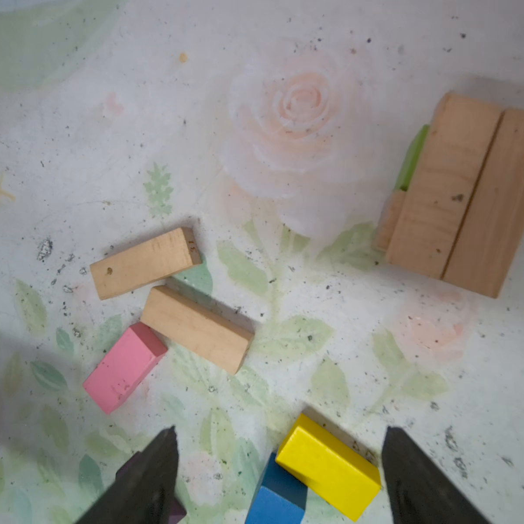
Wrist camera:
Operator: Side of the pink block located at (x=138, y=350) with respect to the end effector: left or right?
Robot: Left.
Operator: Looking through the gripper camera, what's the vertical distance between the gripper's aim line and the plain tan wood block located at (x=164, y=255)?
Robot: Up by 1.1 cm.
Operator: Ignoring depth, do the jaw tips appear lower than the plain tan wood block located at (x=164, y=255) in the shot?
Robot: Yes.
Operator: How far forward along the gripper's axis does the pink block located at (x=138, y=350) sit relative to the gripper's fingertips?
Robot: Approximately 9.9 cm.
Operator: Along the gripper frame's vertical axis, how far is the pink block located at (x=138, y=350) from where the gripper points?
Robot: Down by 4.6 cm.
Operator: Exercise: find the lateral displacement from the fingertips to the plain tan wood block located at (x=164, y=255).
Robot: Left by 7.5 cm.
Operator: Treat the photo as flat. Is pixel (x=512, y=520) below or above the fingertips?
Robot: Below.
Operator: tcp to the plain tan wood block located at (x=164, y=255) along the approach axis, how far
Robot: Approximately 11.8 cm.
